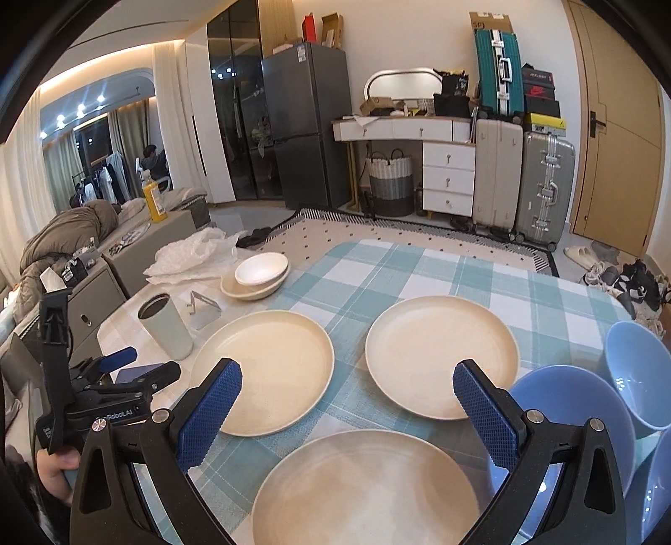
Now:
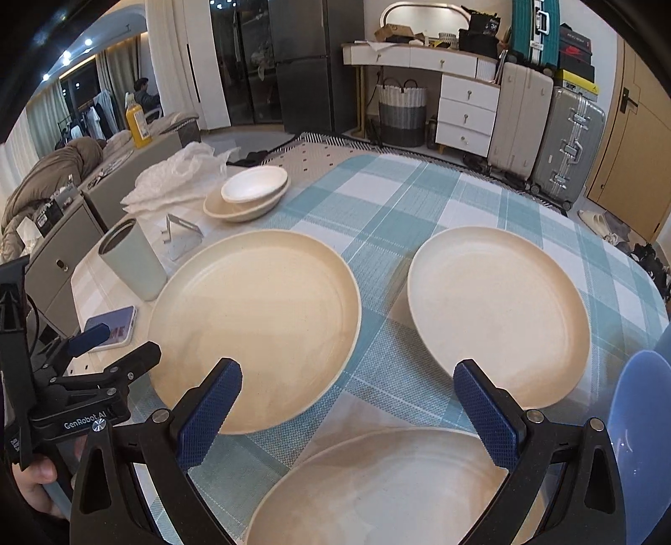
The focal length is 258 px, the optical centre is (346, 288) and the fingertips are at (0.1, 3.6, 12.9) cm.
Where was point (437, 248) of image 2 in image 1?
[392, 315]
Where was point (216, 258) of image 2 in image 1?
[235, 331]
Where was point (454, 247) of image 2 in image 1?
[408, 313]
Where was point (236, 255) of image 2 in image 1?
[249, 329]
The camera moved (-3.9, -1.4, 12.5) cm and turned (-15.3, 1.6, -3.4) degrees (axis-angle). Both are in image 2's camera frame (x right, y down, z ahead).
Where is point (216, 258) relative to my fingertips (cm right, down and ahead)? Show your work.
Same point in image 1: (235, 331)
Lens distortion: too large to triangulate
Depth ≈ 28.6 cm
Right of the camera ≈ -16.0 cm
Down from the camera ≈ -3.7 cm
Offset = (right, down, depth) − fingertips = (-16.0, -3.7, 28.6) − (0.1, 3.6, 12.9) = (-16.1, -7.3, 15.7) cm
Between the fingers? no
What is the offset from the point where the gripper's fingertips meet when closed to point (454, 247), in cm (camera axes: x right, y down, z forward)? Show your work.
Same point in image 1: (408, 313)
Lens distortion: too large to triangulate
Depth ≈ 28.5 cm
Right of the camera ≈ 12.9 cm
Down from the camera ≈ -4.8 cm
Offset = (right, down, depth) − fingertips = (12.9, -4.8, 28.5) − (0.1, 3.6, 12.9) = (12.8, -8.4, 15.6) cm
Between the fingers? no
